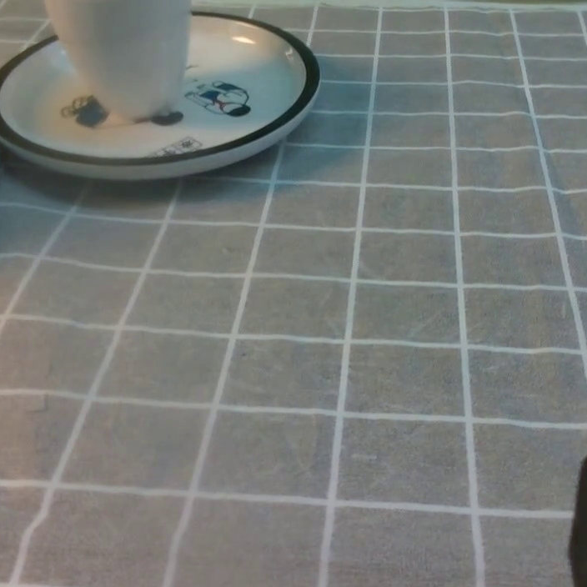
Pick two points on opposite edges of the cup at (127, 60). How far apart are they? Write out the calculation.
Real size: about 6.2 cm
Endpoints: (69, 60), (187, 60)
Size in the image = 187 - 69 = 118 px
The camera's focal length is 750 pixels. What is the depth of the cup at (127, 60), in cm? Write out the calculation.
Depth = focal length * real size / size in the image = 750 * 6.2 / 118 = 39.4 cm
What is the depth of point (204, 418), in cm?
28.1
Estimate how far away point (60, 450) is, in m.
0.271
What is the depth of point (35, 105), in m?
0.437
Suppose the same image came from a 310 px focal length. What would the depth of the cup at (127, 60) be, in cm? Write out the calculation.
Depth = focal length * real size / size in the image = 310 * 6.2 / 118 = 16.3 cm
